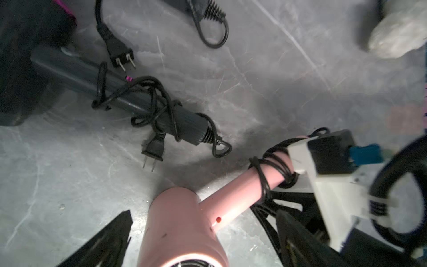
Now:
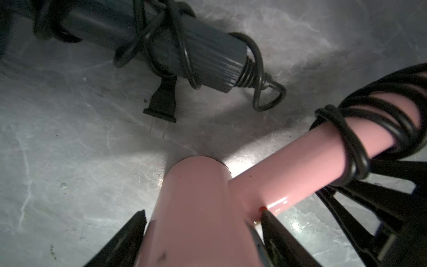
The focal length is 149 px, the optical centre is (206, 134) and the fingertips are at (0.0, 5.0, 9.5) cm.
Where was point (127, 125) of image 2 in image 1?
[126, 160]
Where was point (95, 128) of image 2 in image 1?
[101, 161]
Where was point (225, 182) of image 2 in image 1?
[196, 204]
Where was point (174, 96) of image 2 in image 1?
[163, 144]
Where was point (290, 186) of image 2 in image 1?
[233, 205]
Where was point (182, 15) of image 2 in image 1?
[175, 105]
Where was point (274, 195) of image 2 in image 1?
[225, 210]
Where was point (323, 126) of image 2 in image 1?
[251, 168]
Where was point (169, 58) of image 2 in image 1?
[165, 125]
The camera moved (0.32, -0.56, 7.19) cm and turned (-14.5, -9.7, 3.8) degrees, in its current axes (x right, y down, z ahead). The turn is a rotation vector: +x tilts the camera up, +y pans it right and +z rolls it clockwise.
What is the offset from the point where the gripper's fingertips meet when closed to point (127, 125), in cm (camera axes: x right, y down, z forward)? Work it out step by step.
Same point in image 1: (126, 160)
Lens distortion: small
Corrected for the turn = (126, 160) rotated by (14.5, 9.7, -3.8) degrees = (158, 125)
Shift in x = 158 - 127 = 31 px
Pixels from centre = 158 - 206 = -48 px
Depth = (focal length * move right - pixels from centre * move ahead) / shift = (149 * 0.32 - (-48) * 7.19) / 31 = (47.68 - (-345.12)) / 31 = 392.8 / 31 = 12.7 cm
Right of the camera = (x - centre x) * depth / focal length = (127 - 206) * 12.7 / 149 = -6.7 cm
Down from the camera = (y - centre y) * depth / focal length = (125 - 134) * 12.7 / 149 = -0.8 cm
From the fingertips = (right, down, depth) - fingertips = (-6.7, -0.8, 12.7) - (0.0, 5.0, 9.5) = (-6.7, -5.8, 3.2) cm
Is that point where the fingertips would close? no
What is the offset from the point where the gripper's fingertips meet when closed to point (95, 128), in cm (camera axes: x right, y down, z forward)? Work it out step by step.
Same point in image 1: (101, 161)
Lens distortion: small
Corrected for the turn = (101, 161) rotated by (14.5, 9.7, -3.8) degrees = (137, 128)
Shift in x = 137 - 95 = 42 px
Pixels from centre = 137 - 206 = -69 px
Depth = (focal length * move right - pixels from centre * move ahead) / shift = (149 * 0.32 - (-69) * 7.19) / 42 = (47.68 - (-496.11)) / 42 = 543.79 / 42 = 12.9 cm
Right of the camera = (x - centre x) * depth / focal length = (95 - 206) * 12.9 / 149 = -9.6 cm
Down from the camera = (y - centre y) * depth / focal length = (128 - 134) * 12.9 / 149 = -0.5 cm
From the fingertips = (right, down, depth) - fingertips = (-9.6, -0.5, 12.9) - (0.0, 5.0, 9.5) = (-9.6, -5.5, 3.4) cm
Is that point where the fingertips would close? no
